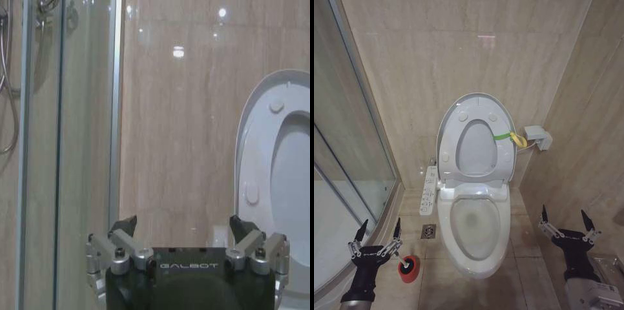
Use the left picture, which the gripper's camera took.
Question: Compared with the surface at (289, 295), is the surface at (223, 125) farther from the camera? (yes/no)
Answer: Yes.

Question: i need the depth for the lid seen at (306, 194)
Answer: 54.2cm.

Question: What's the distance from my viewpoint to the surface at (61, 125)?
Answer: 48.5cm.

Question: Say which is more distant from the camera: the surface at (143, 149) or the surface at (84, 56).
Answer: The surface at (143, 149).

